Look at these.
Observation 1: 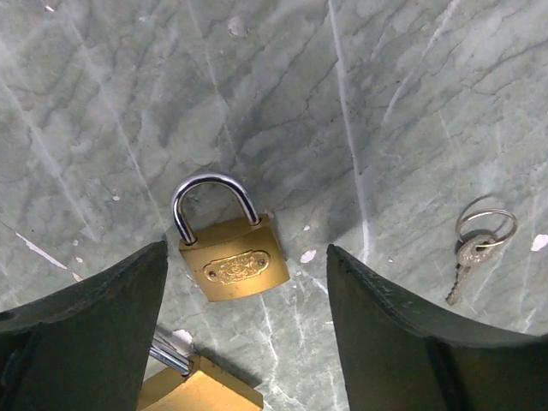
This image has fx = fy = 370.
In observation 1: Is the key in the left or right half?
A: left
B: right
B: right
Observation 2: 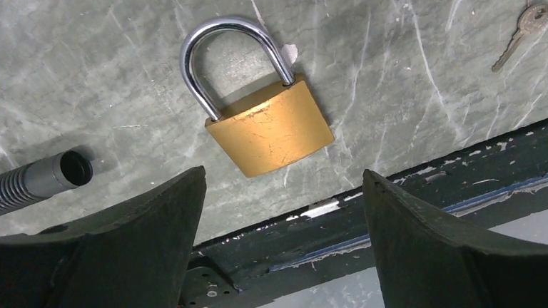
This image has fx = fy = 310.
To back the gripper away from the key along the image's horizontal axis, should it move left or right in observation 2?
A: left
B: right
A: left
